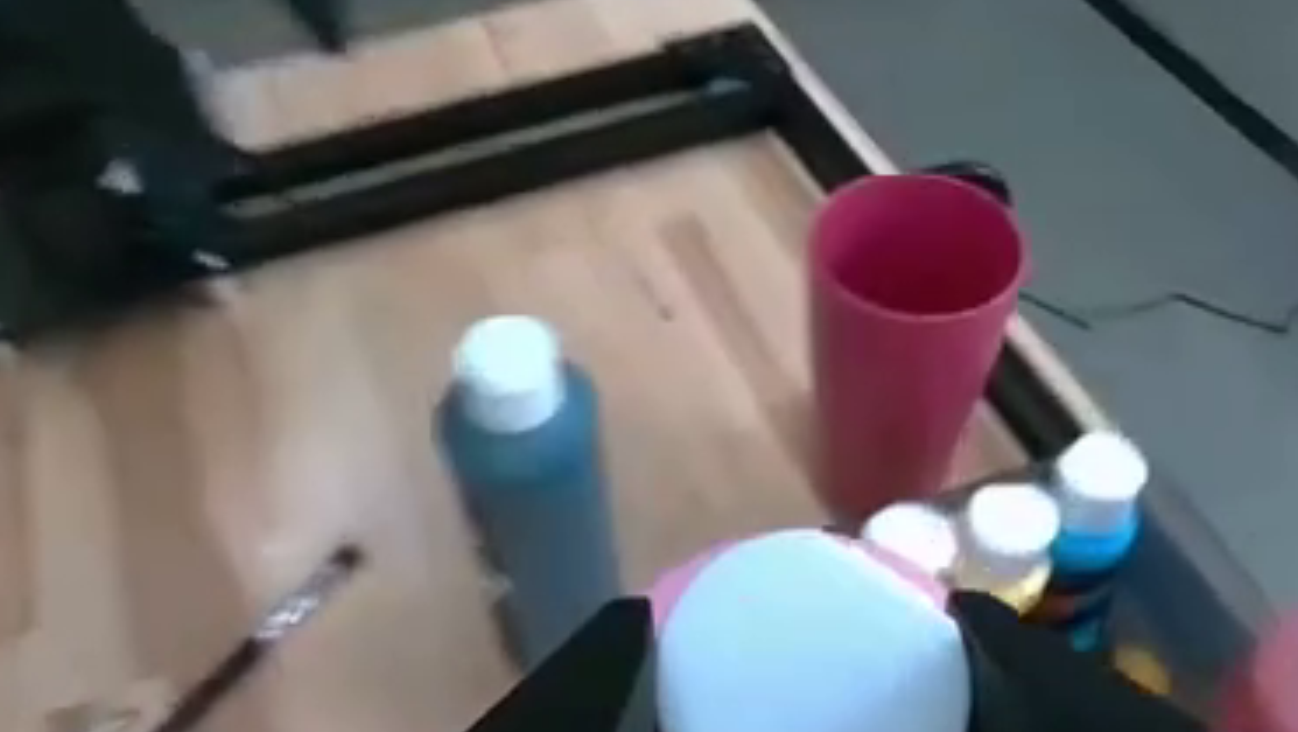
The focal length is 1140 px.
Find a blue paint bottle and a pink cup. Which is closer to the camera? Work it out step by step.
Blue paint bottle: at (516, 422), depth ≈ 31.7 cm
Pink cup: at (918, 243), depth ≈ 42.5 cm
Comparison: 31.7 < 42.5
Closer to the camera: blue paint bottle
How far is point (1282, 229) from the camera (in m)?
1.835
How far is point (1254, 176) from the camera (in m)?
1.922
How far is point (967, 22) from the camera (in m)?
2.245
